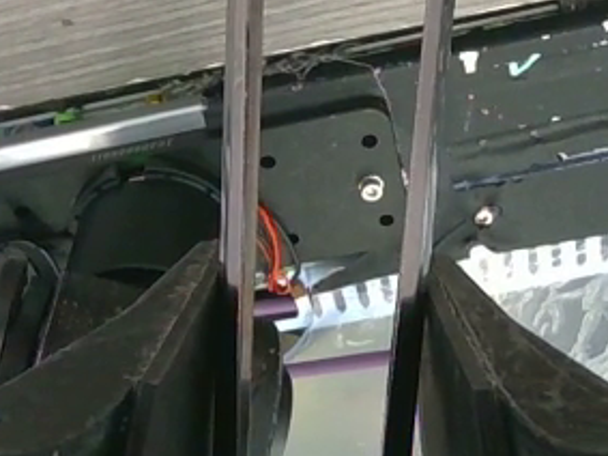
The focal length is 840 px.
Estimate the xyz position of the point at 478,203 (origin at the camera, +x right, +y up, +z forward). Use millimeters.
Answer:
(73, 11, 351)

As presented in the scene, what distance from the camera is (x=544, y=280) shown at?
0.38 meters

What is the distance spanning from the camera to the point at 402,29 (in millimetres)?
306

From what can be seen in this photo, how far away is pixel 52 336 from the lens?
22.8 centimetres

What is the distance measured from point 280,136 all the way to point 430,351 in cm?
21.6

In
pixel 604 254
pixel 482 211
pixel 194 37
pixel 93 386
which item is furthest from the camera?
pixel 604 254

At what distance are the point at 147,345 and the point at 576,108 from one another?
267 millimetres

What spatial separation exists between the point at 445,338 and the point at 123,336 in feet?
0.13

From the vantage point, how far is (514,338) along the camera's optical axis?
102 millimetres

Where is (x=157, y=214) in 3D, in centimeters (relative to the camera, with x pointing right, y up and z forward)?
(-5.2, 0.5, 30.6)

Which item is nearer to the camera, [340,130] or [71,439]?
[71,439]

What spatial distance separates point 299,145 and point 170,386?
0.787 ft

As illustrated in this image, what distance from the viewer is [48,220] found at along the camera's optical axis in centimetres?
34.3

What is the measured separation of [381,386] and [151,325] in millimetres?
330

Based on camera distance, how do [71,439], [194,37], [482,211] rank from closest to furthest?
[71,439] < [194,37] < [482,211]

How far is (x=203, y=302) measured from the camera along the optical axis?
0.12 meters

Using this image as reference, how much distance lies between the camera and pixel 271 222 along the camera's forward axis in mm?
352

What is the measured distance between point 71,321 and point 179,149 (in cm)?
11.3

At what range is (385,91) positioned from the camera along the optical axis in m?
0.32

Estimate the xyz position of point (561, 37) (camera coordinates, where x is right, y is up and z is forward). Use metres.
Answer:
(0.096, 0.071, 0.307)

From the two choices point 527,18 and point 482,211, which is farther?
point 482,211

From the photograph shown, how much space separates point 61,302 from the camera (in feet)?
0.77

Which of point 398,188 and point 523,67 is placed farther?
point 398,188
